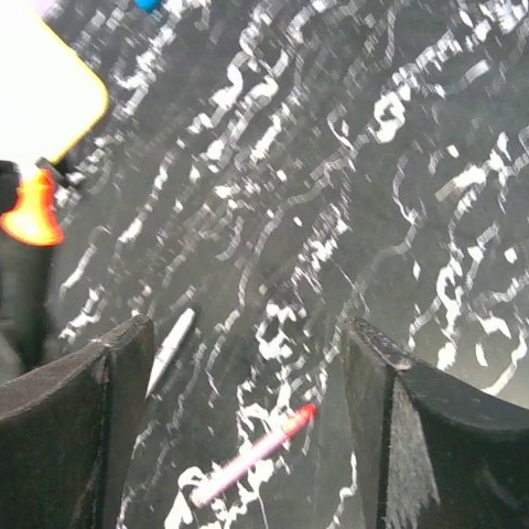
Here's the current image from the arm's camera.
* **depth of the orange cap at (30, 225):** 187 mm
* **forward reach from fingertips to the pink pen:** 21 mm
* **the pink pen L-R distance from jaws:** Left: 20 mm
